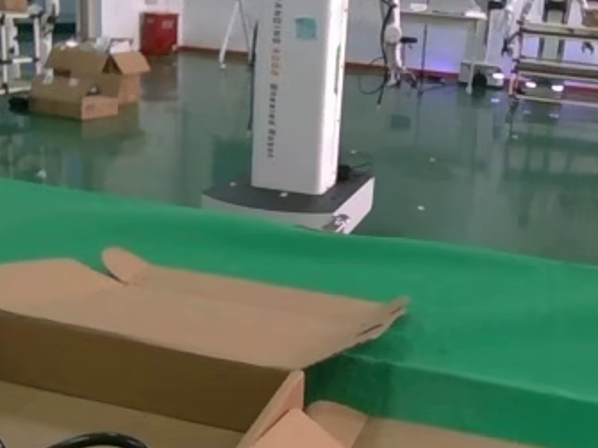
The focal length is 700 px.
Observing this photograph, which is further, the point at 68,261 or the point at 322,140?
the point at 322,140

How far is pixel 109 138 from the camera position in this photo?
14.697ft

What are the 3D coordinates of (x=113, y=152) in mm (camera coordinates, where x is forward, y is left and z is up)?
(4175, 1043, 413)

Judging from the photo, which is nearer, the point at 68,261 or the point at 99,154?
the point at 68,261

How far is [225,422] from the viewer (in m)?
0.478

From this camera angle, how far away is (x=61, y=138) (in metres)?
4.436

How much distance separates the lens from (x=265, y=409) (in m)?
0.418

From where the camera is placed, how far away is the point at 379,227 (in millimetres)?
3163

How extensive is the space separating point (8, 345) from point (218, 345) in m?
0.148

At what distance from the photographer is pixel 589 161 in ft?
14.265

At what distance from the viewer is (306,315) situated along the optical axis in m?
0.627

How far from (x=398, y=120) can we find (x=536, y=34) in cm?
164.2

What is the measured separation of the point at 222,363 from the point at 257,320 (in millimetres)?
127

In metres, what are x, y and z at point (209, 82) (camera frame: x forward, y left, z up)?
(6.164, 0.755, 1.221)

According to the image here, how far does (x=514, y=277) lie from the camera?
2.326ft

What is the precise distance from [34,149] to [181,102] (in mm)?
1475

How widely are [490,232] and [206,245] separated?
100.06 inches

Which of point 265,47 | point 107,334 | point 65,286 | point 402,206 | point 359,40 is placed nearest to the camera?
point 107,334

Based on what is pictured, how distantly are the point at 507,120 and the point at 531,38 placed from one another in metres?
1.058

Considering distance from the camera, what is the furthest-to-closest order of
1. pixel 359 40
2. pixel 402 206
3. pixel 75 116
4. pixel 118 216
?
pixel 359 40 > pixel 75 116 > pixel 402 206 > pixel 118 216

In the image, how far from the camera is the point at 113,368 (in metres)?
0.502

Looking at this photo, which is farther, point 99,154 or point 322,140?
point 99,154

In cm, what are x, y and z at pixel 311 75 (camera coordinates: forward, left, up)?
(246.0, -4.6, 52.1)
